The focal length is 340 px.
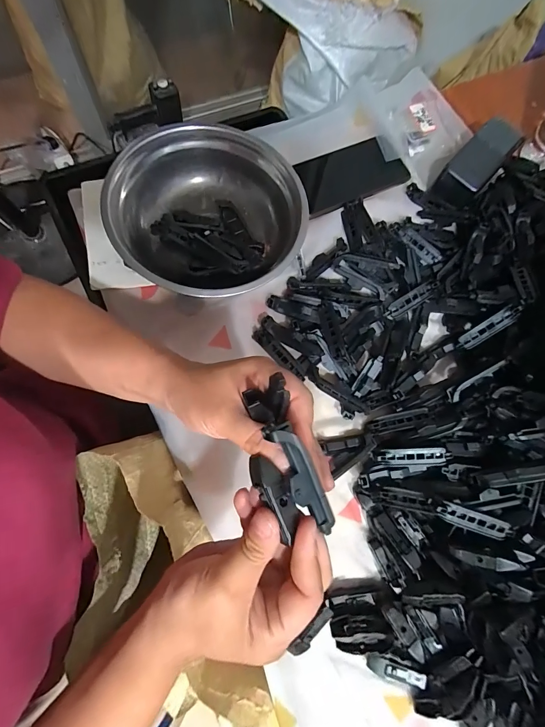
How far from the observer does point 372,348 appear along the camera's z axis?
1.279 ft

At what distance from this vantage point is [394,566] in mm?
323

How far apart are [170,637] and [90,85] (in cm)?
130.2

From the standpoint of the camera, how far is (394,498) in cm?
33.0

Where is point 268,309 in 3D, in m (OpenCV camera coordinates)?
(-0.004, -0.064, 0.397)

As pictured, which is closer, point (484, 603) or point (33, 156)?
point (484, 603)

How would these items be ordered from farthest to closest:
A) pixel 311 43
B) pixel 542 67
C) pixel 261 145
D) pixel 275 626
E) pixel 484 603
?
pixel 311 43 → pixel 542 67 → pixel 261 145 → pixel 484 603 → pixel 275 626

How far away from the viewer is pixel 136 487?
0.28m

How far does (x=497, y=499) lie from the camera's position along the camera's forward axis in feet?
1.05

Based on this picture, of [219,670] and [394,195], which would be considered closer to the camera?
[219,670]

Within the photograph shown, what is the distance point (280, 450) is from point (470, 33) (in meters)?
1.17

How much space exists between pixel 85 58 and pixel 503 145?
1051mm

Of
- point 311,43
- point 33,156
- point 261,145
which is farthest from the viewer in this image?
point 33,156

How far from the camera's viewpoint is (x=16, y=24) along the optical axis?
0.83 meters

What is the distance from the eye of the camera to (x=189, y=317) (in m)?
0.38

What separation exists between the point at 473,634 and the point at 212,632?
0.879 ft

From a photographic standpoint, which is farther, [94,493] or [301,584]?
[94,493]

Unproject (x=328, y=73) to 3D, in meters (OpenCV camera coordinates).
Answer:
(0.145, -0.749, 0.865)

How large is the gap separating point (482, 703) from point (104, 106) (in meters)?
1.44

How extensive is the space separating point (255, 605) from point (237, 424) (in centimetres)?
10.1

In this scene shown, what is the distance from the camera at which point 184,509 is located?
32.4 cm

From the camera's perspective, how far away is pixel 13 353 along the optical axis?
0.27m

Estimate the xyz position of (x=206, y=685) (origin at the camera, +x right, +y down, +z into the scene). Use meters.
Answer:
(-0.057, 0.278, 0.290)
